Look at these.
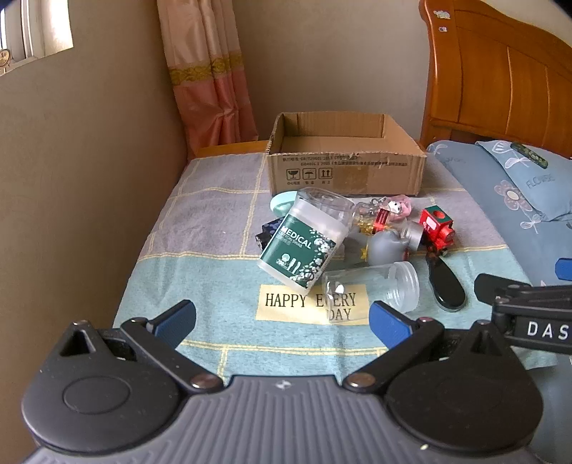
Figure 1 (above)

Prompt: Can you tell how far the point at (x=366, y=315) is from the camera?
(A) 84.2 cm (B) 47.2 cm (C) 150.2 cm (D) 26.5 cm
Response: (D) 26.5 cm

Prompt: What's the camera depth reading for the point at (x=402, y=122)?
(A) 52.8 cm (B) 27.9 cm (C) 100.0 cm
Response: (C) 100.0 cm

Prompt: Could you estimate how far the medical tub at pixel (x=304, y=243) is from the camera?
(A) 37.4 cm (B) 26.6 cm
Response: (B) 26.6 cm

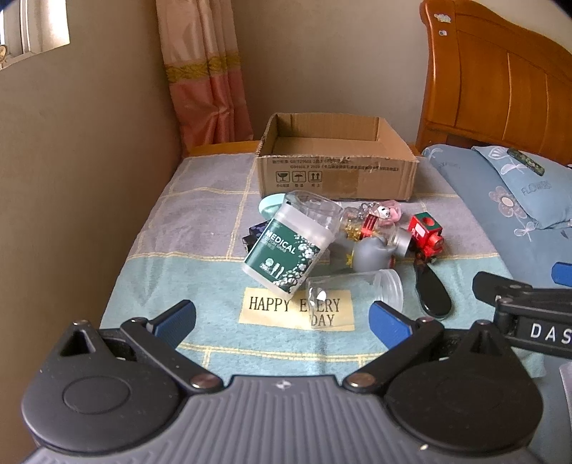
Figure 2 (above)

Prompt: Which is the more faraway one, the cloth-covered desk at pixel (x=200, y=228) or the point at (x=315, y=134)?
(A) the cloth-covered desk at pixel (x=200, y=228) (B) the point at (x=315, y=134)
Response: (B) the point at (x=315, y=134)

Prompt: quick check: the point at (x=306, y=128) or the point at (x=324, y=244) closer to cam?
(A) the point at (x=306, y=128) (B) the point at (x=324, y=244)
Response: (B) the point at (x=324, y=244)

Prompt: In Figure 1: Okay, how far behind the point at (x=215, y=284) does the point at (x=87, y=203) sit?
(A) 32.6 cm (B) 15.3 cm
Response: (B) 15.3 cm

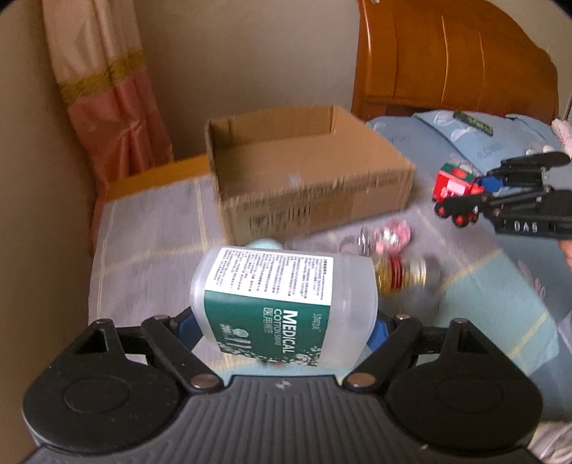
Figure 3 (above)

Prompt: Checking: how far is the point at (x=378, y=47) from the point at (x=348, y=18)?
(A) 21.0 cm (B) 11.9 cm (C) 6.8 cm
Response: (A) 21.0 cm

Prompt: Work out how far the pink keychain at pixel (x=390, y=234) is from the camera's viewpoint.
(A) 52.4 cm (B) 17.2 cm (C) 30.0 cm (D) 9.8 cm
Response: (C) 30.0 cm

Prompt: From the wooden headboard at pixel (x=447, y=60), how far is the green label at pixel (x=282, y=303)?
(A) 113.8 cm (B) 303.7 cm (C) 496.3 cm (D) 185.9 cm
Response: (A) 113.8 cm

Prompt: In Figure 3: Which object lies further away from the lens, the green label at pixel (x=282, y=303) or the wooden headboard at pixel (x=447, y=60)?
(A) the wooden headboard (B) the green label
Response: (A) the wooden headboard

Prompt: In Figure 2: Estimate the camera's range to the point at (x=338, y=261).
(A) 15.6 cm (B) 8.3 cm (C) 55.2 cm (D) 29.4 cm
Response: (D) 29.4 cm

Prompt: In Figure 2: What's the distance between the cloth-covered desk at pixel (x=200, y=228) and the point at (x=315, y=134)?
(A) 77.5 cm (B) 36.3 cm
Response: (B) 36.3 cm

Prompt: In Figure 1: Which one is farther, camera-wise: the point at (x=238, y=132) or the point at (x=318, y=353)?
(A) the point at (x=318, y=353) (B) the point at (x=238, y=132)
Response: (B) the point at (x=238, y=132)

